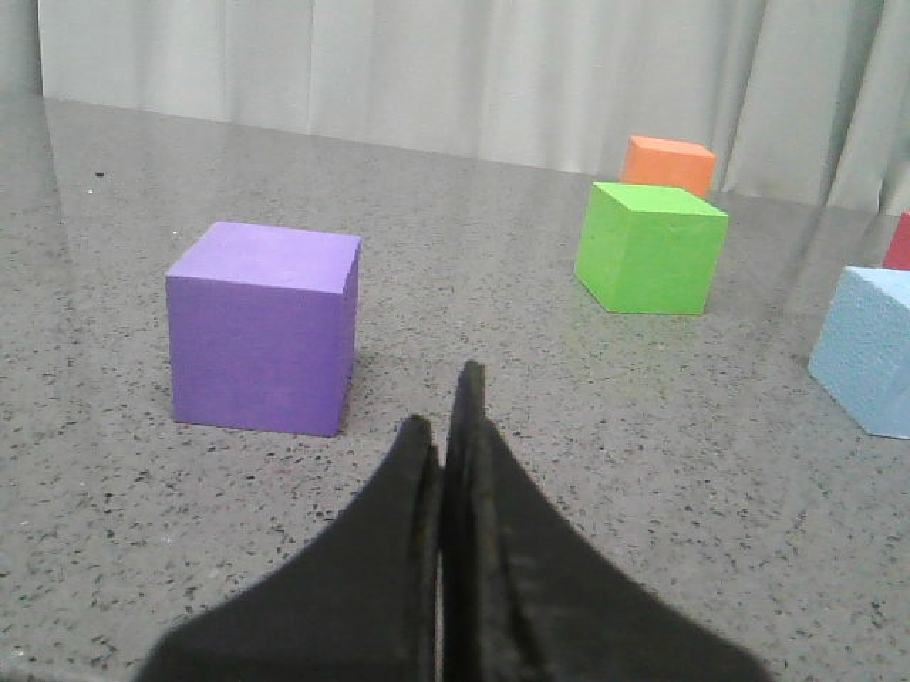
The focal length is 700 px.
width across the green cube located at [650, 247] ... 82 mm
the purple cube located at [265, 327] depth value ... 244 mm
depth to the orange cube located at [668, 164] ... 575 mm
